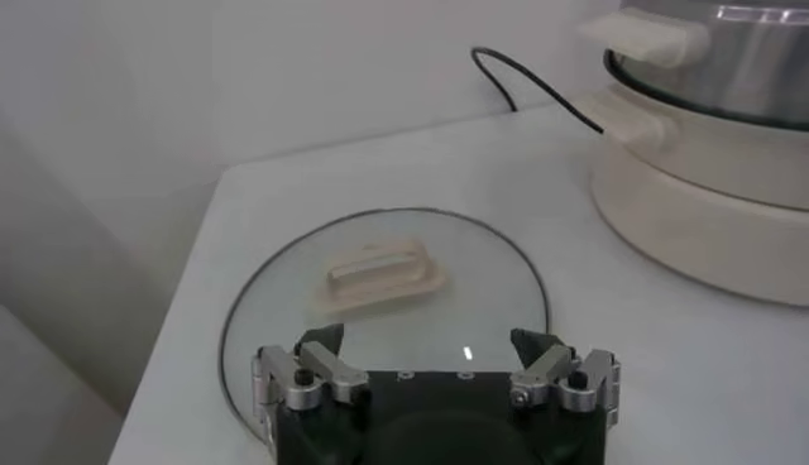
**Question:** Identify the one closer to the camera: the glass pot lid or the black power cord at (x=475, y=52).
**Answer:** the glass pot lid

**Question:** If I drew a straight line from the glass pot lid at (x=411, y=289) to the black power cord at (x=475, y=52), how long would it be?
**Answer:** 0.360 m

